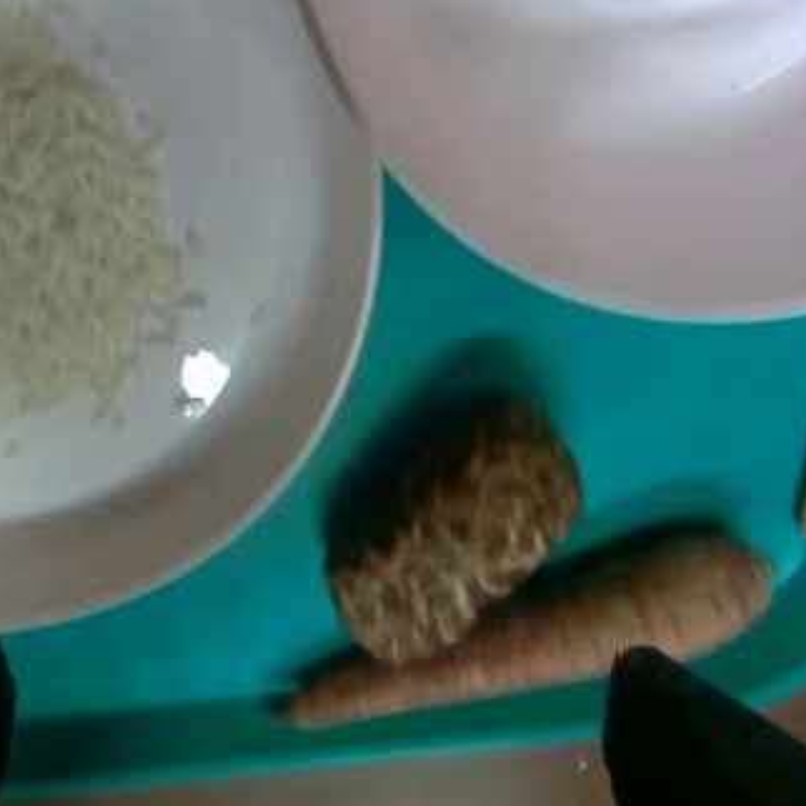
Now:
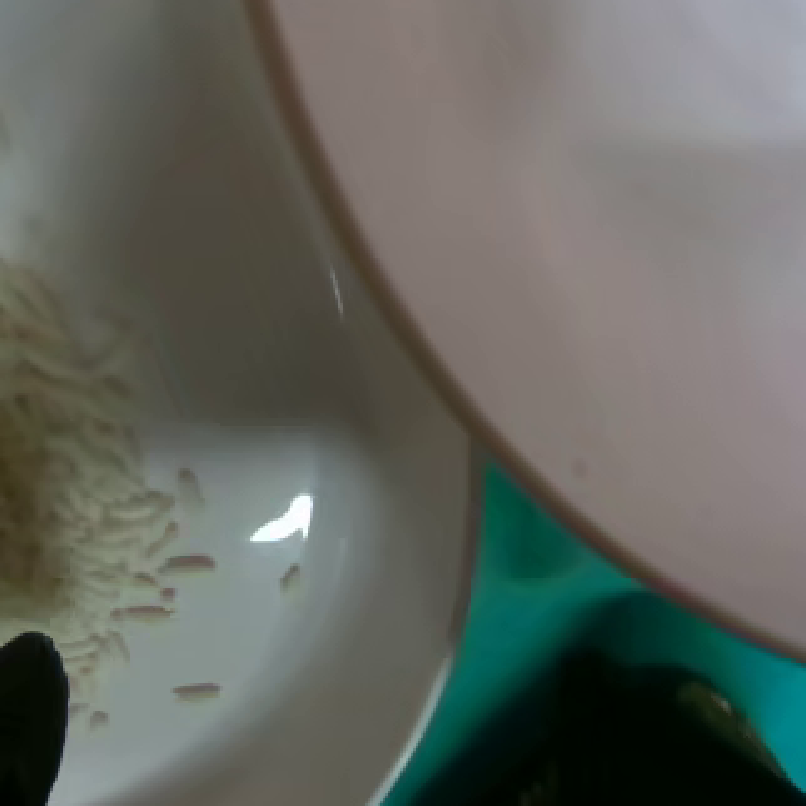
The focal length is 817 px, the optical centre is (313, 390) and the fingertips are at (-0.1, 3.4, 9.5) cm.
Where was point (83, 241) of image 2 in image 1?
[135, 62]
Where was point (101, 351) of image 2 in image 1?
[142, 147]
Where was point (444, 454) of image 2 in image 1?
[358, 189]
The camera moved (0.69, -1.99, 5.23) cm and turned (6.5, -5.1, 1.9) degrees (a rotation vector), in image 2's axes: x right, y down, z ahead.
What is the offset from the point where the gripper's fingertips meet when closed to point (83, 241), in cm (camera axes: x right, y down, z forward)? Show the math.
Same point in image 1: (135, 62)
Lens distortion: small
Without the rotation = (135, 62) rotated by (-6.5, 5.1, -1.9) degrees = (206, 174)
Shift in x = 206 - 83 = 123 px
Pixels from centre = 206 - 313 = -107 px
Depth = (focal length · move right - pixels from centre · move ahead) / shift = (817 · 0.69 - (-107) · 5.23) / 123 = (563.73 - (-559.61)) / 123 = 1123.34 / 123 = 9.1 cm
Right of the camera = (x - centre x) · depth / focal length = (83 - 313) · 9.1 / 817 = -2.6 cm
Down from the camera = (y - centre y) · depth / focal length = (241 - 390) · 9.1 / 817 = -1.7 cm
Offset = (right, down, depth) - fingertips = (-2.6, -1.7, 9.1) - (-0.1, 3.4, 9.5) = (-2.5, -5.1, -0.4) cm
Would the fingertips close on that exact spot? no
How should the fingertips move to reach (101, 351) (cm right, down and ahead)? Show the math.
Same point in image 1: (142, 147)
Lens distortion: small
Without the rotation = (142, 147) rotated by (-6.5, 5.1, -1.9) degrees = (214, 252)
Shift in x = 214 - 101 = 113 px
Pixels from centre = 214 - 313 = -99 px
Depth = (focal length · move right - pixels from centre · move ahead) / shift = (817 · 0.69 - (-99) · 5.23) / 113 = (563.73 - (-517.77)) / 113 = 1081.5 / 113 = 9.6 cm
Right of the camera = (x - centre x) · depth / focal length = (101 - 313) · 9.6 / 817 = -2.5 cm
Down from the camera = (y - centre y) · depth / focal length = (351 - 390) · 9.6 / 817 = -0.5 cm
Offset = (right, down, depth) - fingertips = (-2.5, -0.5, 9.6) - (-0.1, 3.4, 9.5) = (-2.4, -3.9, 0.1) cm
Would the fingertips close on that exact spot? no
